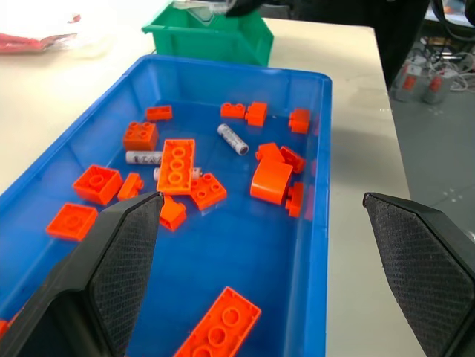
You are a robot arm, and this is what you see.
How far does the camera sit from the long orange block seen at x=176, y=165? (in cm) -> 27.0
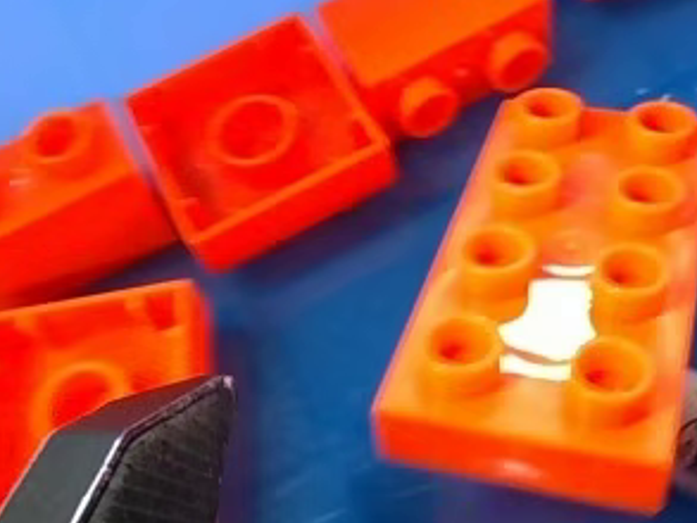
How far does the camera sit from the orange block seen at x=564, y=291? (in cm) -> 11.5
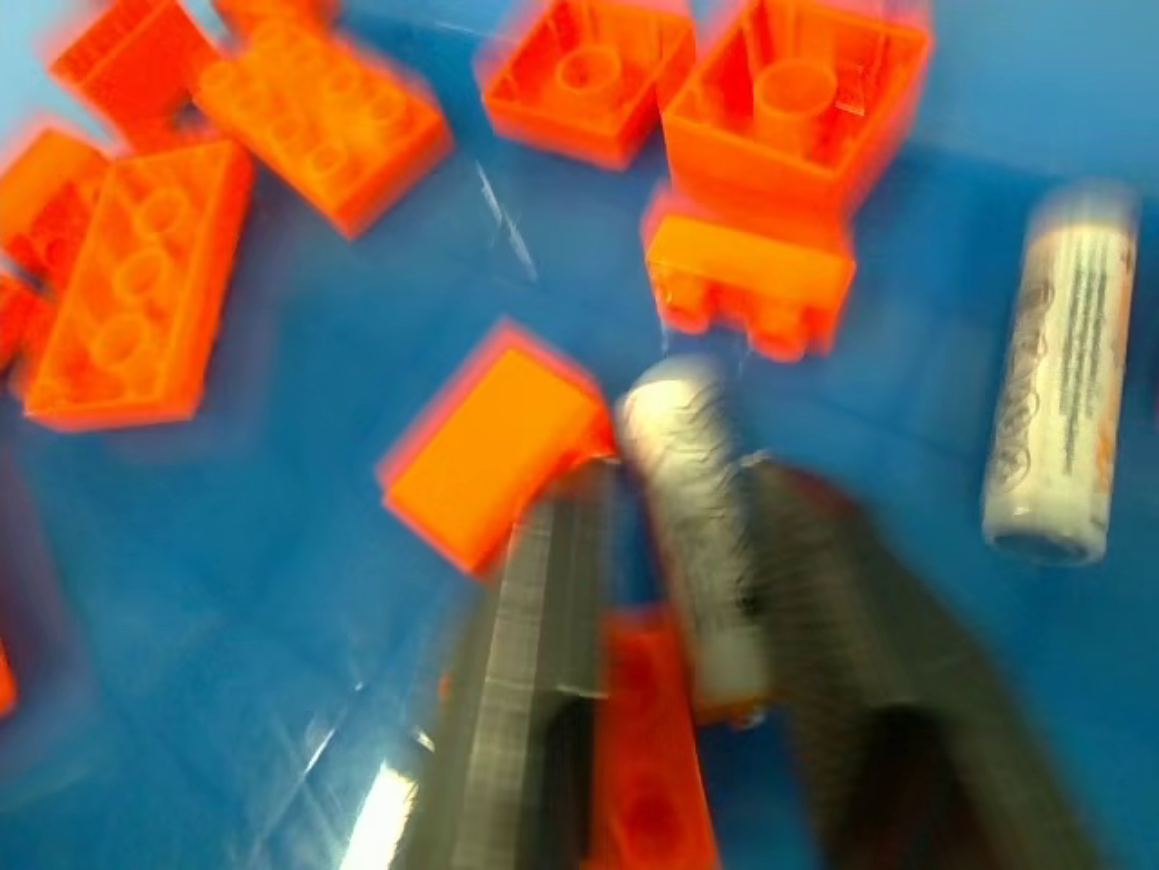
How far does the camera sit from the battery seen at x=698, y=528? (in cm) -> 10.1
